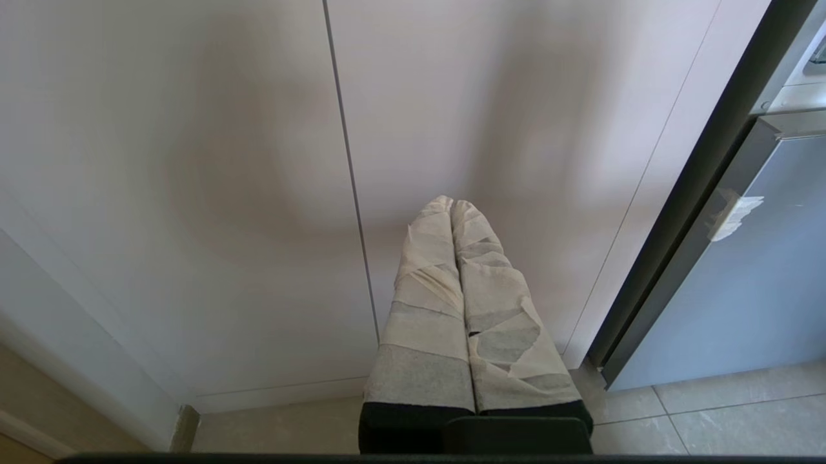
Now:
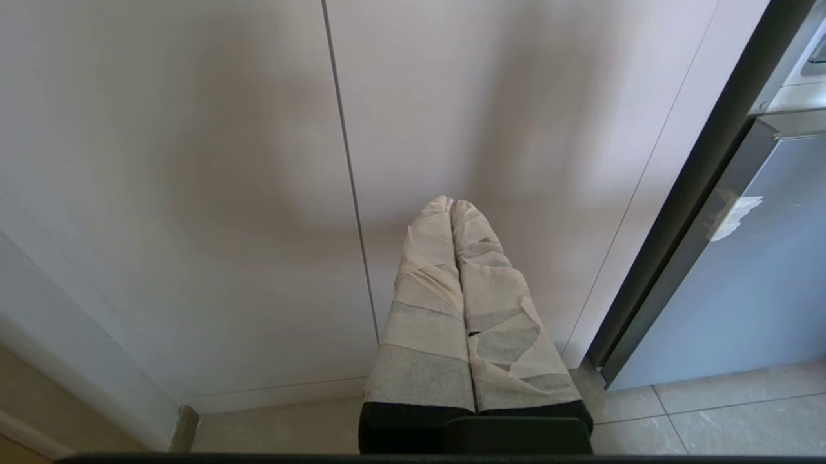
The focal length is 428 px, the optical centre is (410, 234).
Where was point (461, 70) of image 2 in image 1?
[461, 71]
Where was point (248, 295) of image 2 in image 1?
[248, 295]
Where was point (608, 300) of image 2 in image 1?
[608, 300]
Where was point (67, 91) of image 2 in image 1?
[68, 92]
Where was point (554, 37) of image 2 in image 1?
[554, 38]
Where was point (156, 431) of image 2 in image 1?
[157, 431]
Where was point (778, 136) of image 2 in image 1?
[779, 137]
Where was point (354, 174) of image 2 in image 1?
[355, 175]
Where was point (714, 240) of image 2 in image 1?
[715, 240]
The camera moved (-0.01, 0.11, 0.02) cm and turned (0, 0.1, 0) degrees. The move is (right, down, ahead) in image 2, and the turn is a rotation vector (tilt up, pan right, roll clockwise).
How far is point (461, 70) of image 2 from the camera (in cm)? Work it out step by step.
Same point in image 1: (461, 71)
Lens distortion: small
Without the rotation = (461, 71) rotated by (0, -0.1, 0) degrees = (460, 71)
Parallax in x = 460 - 461 = -1 px, too small to triangulate
Estimated depth ≈ 51.8 cm
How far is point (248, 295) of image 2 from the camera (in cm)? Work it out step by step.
Same point in image 1: (248, 295)
Lens distortion: small
Without the rotation = (248, 295) rotated by (0, -0.1, 0) degrees = (247, 295)
Parallax in x = 247 - 248 = -1 px, too small to triangulate
Estimated depth ≈ 75.5 cm
